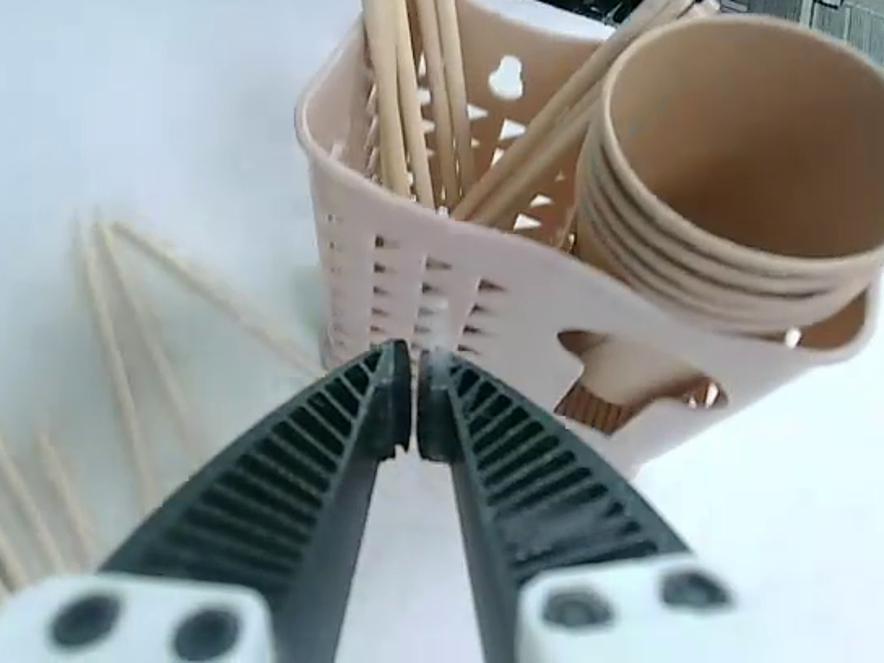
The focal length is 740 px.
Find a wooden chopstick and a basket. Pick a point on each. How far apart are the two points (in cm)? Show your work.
Wooden chopstick: pixel (385, 46), depth: about 21.6 cm
Basket: pixel (428, 280), depth: about 21.6 cm
Difference across the image: about 7.0 cm
Depth difference = 21.6 - 21.6 = 0.0 cm
Distance = sqrt(difference across the image^2 + depth difference^2) = sqrt(7.0^2 + 0.0^2) = 7.0 cm
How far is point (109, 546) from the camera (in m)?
0.28
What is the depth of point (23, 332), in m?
0.32
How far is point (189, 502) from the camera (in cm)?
9.4
